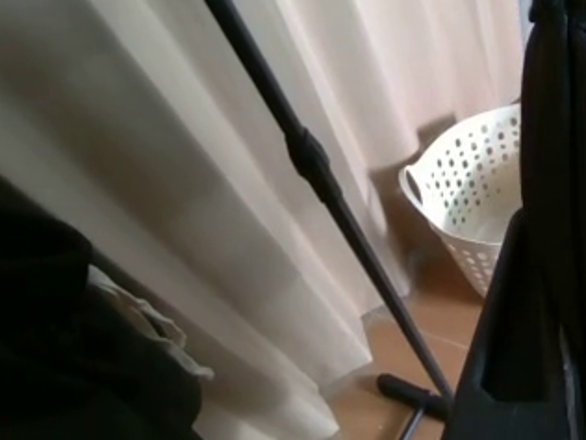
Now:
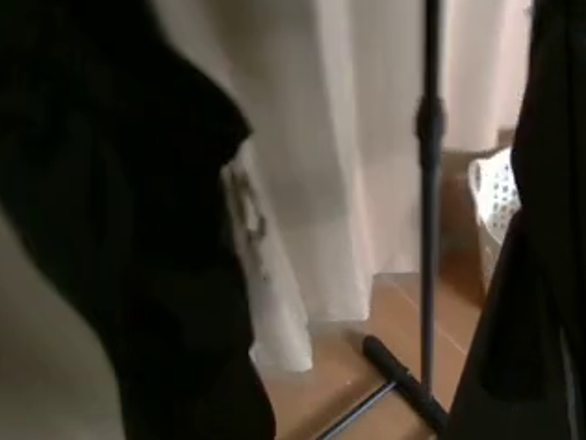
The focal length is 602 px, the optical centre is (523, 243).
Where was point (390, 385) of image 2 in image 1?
[419, 412]
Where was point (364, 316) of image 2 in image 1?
[367, 359]
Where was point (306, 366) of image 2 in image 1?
[333, 429]
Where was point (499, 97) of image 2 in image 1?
[398, 100]
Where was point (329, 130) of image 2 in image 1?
[237, 204]
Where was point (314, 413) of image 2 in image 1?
out of view
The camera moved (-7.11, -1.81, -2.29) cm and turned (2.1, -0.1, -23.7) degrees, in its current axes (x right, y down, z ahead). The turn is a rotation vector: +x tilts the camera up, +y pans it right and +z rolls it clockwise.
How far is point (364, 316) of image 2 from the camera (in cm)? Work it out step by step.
In image 1: (367, 359)
Lens distortion: small
With the camera's turn undone = (367, 359) rotated by (-2.1, 0.1, 23.7) degrees = (329, 308)
Parallax in x = 329 - 364 = -35 px
Pixels from centre = 329 - 523 = -194 px
Depth = (focal length * move right - pixels from centre * move ahead) / parallax = (602 * (-7.11) - (-194) * (-2.29)) / (-35) = (-4280.22 - 444.26) / (-35) = -4724.48 / (-35) = 135.0 cm
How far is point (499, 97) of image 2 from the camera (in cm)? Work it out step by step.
In image 1: (398, 100)
Lens distortion: small
With the camera's turn undone = (398, 100) rotated by (-2.1, 0.1, 23.7) degrees = (463, 85)
Parallax in x = 463 - 499 = -36 px
Pixels from centre = 463 - 523 = -60 px
Depth = (focal length * move right - pixels from centre * move ahead) / parallax = (602 * (-7.11) - (-60) * (-2.29)) / (-36) = (-4280.22 - 137.4) / (-36) = -4417.62 / (-36) = 122.7 cm
